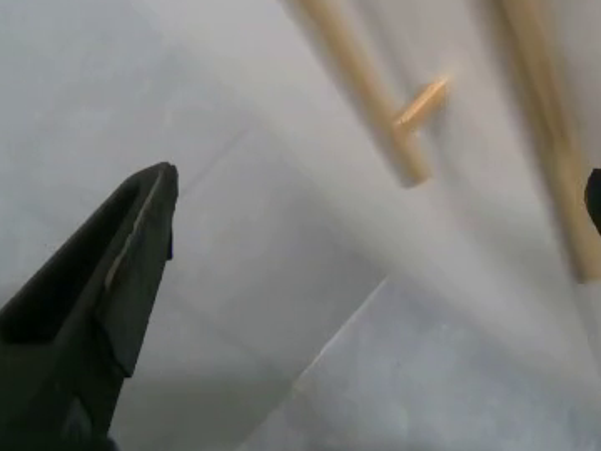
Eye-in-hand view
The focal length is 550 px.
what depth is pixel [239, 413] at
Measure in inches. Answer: 32.6 inches
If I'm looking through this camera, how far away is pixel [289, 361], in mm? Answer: 833 millimeters
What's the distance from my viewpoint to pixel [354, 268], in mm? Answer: 817 millimeters
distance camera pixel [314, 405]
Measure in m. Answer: 0.829 meters
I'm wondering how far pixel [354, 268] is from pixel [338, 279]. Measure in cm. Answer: 3.1 centimeters
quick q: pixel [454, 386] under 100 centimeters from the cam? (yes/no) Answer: yes
